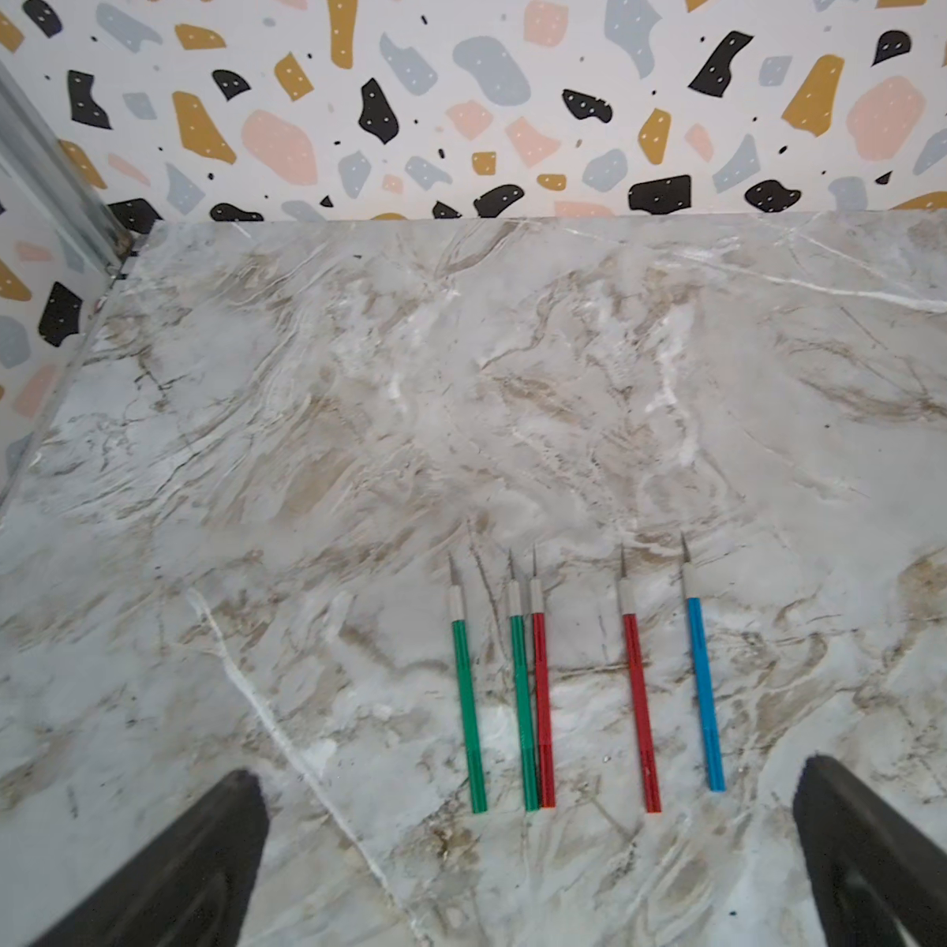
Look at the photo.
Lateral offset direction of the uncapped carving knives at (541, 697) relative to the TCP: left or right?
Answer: Right
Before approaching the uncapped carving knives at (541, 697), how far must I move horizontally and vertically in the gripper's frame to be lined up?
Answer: Right by 1.1 centimetres, then down by 13.8 centimetres
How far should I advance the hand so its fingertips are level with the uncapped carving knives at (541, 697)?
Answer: ~15.0 centimetres
